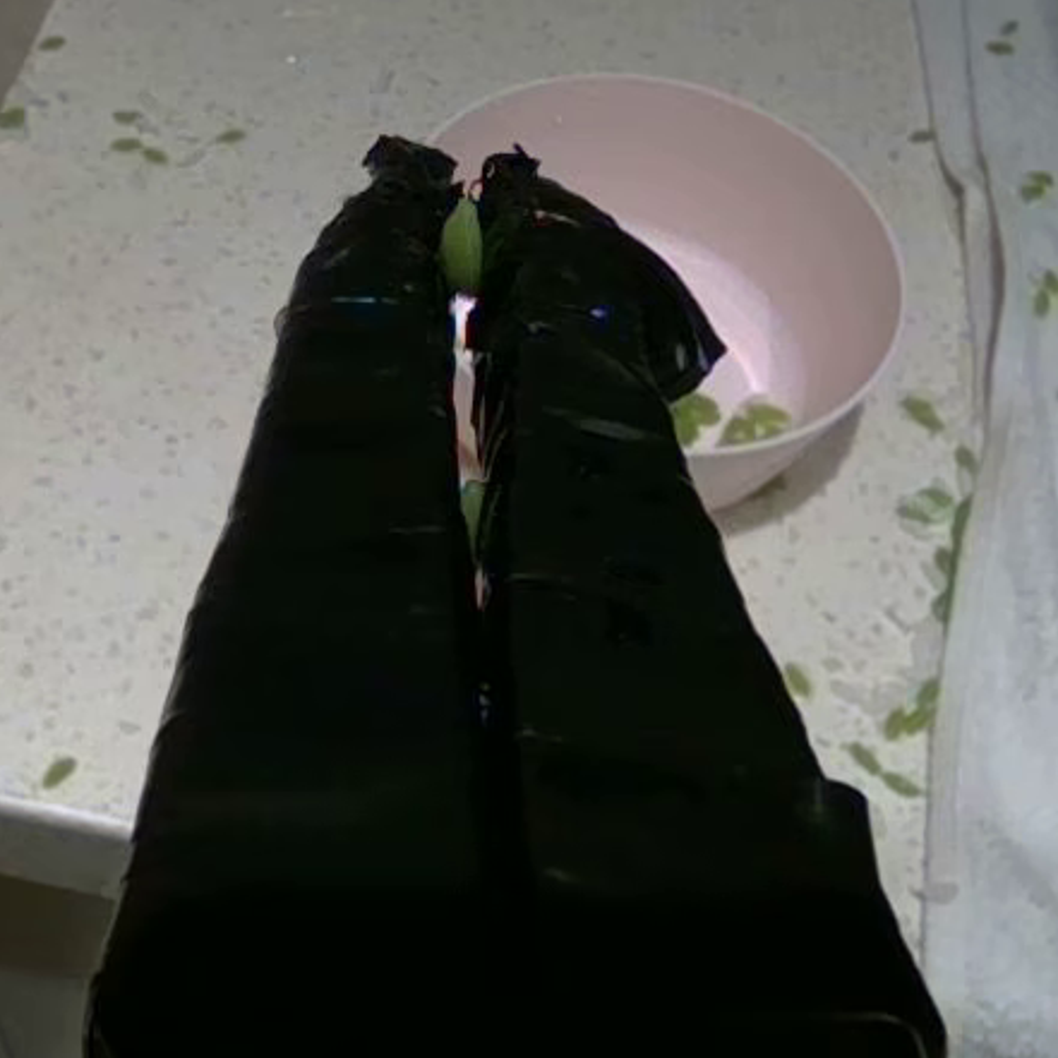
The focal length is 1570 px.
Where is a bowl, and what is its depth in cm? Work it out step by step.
Location: (725, 188)
Opposite edges: (582, 76), (838, 417)
Size in pixels = √((838 − 582)² + (417 − 76)²) = 426 px
True size ≈ 10.4 cm
Distance from the camera = focal length × true size / size in pixels = 1570 × 10.4 / 426 = 38.3 cm
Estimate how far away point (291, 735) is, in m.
0.082
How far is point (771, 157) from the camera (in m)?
0.391
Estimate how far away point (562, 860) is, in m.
0.075
